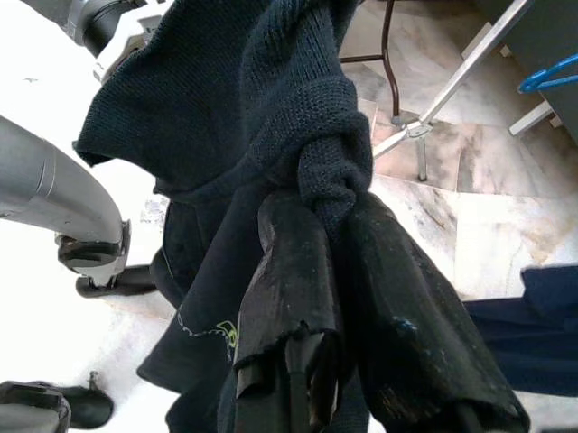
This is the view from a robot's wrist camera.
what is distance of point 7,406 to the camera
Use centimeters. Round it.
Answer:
42
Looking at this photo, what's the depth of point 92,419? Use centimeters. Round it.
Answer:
69
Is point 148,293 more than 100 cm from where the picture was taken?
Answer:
No
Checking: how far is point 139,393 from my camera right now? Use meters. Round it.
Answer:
0.74
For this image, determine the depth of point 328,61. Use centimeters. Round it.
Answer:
8
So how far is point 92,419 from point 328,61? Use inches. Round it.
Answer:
33
